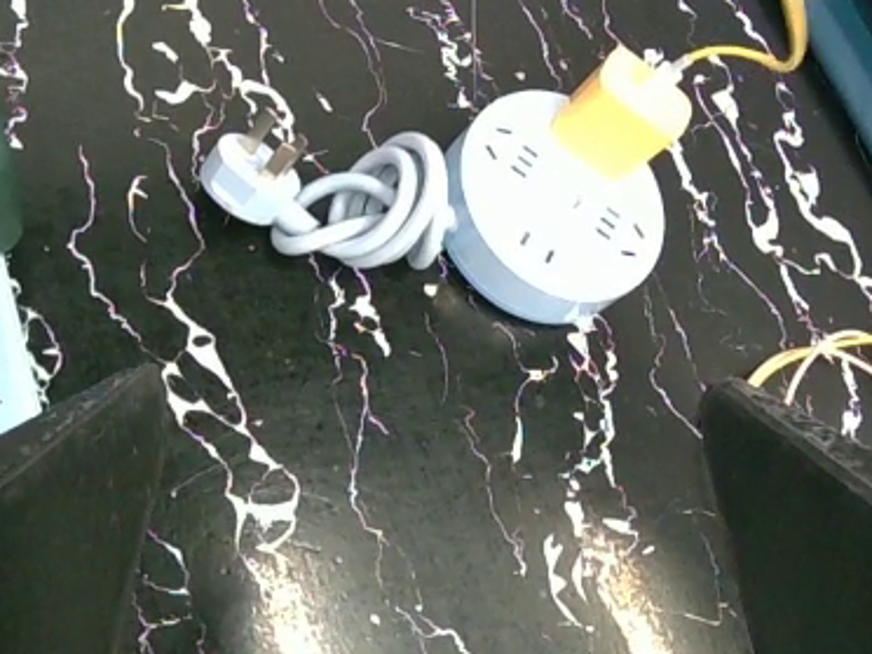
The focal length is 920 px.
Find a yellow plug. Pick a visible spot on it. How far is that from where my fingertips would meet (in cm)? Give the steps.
Where the fingertips would meet: at (439, 394), depth: about 14.9 cm
Yellow plug: at (624, 109), depth: about 36.8 cm
Forward = object depth - fingertip depth = 36.8 - 14.9 = 21.9 cm
Right of the fingertips: about 7.2 cm
Down from the fingertips: about -8.6 cm
Straight-line distance = sqrt(forward^2 + right^2 + down^2) = sqrt(21.9^2 + 7.2^2 + (-8.6)^2) = 24.6 cm
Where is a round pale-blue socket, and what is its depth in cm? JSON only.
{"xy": [547, 240], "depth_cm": 37.9}
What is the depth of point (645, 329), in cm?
42.0
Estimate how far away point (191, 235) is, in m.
0.36
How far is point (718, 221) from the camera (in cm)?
45.9
